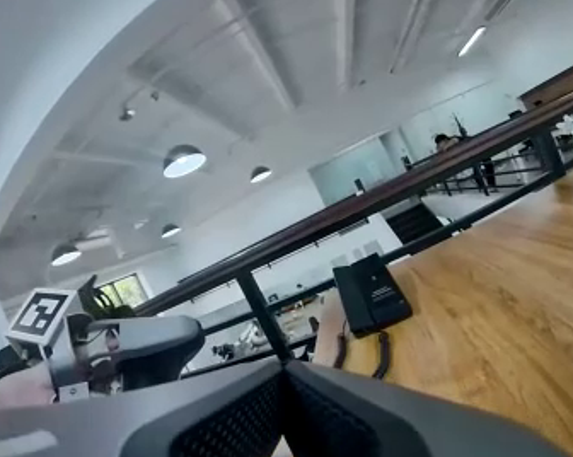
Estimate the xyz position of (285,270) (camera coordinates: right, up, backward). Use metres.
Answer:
(-0.016, -0.829, -5.062)

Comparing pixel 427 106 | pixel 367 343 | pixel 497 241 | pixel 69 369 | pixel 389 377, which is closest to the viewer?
pixel 69 369

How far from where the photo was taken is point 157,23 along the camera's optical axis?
0.945 m

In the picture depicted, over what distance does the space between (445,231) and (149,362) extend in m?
0.968

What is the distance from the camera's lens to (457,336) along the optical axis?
0.336 meters

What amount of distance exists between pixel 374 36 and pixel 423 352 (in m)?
4.637

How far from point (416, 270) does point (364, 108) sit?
16.122ft

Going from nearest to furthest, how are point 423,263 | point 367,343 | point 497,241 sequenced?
point 367,343, point 497,241, point 423,263

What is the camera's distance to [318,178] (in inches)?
210.44

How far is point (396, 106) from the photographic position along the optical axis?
4629 millimetres

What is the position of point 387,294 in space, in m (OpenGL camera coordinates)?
(0.204, -0.131, -0.490)

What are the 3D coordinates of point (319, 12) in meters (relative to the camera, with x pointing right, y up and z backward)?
(0.433, 2.817, -2.807)

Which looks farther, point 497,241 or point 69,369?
point 497,241

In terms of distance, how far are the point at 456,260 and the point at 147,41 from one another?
154.3 cm

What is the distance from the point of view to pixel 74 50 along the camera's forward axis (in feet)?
3.110

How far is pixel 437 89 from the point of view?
14.421ft

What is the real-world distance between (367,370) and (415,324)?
128 mm

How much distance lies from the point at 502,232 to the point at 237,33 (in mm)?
3292

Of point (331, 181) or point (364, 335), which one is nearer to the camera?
point (364, 335)

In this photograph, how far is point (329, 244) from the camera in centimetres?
526.9

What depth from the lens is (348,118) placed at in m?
4.819

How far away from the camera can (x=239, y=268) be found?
943 millimetres

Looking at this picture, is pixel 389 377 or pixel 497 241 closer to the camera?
pixel 389 377
